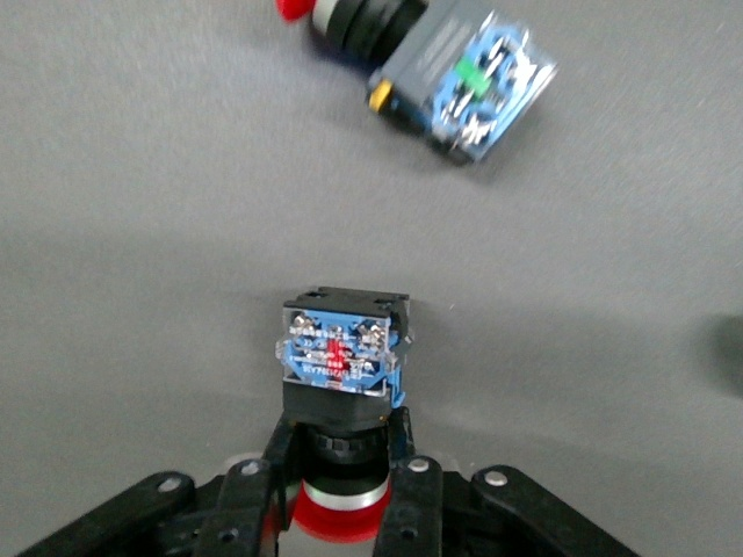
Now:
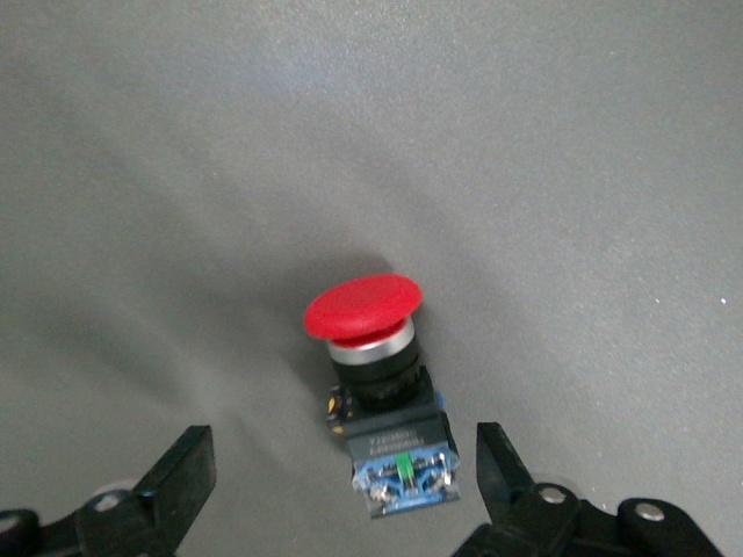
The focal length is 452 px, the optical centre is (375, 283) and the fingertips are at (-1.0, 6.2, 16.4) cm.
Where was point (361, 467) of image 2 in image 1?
[432, 107]
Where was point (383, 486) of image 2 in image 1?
[471, 118]
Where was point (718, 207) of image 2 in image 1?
out of view
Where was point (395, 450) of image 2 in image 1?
[447, 62]
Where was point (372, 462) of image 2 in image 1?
[440, 93]
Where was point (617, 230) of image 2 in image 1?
out of view
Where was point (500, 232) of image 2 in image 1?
out of view
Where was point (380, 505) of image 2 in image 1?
[480, 141]
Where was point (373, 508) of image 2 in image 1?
[475, 151]
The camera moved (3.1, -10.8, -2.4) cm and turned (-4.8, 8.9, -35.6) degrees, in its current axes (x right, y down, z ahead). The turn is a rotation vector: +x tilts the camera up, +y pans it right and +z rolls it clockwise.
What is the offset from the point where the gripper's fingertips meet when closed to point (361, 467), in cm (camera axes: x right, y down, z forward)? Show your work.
In image 1: (432, 107)
Lens distortion: small
Corrected for the turn = (432, 107) rotated by (4.8, -8.9, 35.6) degrees = (470, 116)
Parallax in y = 116 − 467 = -351 px
Pixels from centre = 116 − 283 = -167 px
Depth = (focal length × move down − pixels from centre × move ahead) ÷ parallax = (452 × (-10.8) − (-167) × (-2.4)) ÷ (-351) = (-4881.6 − 400.8) ÷ (-351) = -5282.4 ÷ (-351) = 15.0 cm
Right of the camera = (x − centre x) × depth ÷ focal length = (361 − 375) × 15.0 ÷ 452 = -0.5 cm
Down from the camera = (y − centre y) × depth ÷ focal length = (467 − 283) × 15.0 ÷ 452 = 6.1 cm
Offset = (right, down, depth) − fingertips = (-0.5, 6.1, 15.0) − (-1.0, 6.2, 16.4) = (0.5, -0.1, -1.4) cm
Would closing now pinch that exact spot? yes
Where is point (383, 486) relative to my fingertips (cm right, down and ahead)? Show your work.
In image 1: (471, 118)
Lens distortion: small
Corrected for the turn = (471, 118) rotated by (4.8, -8.9, 35.6) degrees = (493, 149)
Parallax in y = 149 − 486 = -337 px
Pixels from centre = 149 − 283 = -134 px
Depth = (focal length × move down − pixels from centre × move ahead) ÷ parallax = (452 × (-10.8) − (-134) × (-2.4)) ÷ (-337) = (-4881.6 − 321.6) ÷ (-337) = -5203.2 ÷ (-337) = 15.4 cm
Right of the camera = (x − centre x) × depth ÷ focal length = (383 − 375) × 15.4 ÷ 452 = 0.3 cm
Down from the camera = (y − centre y) × depth ÷ focal length = (486 − 283) × 15.4 ÷ 452 = 6.9 cm
Offset = (right, down, depth) − fingertips = (0.3, 6.9, 15.4) − (-1.0, 6.2, 16.4) = (1.3, 0.7, -1.0) cm
Would closing now pinch that exact spot? yes
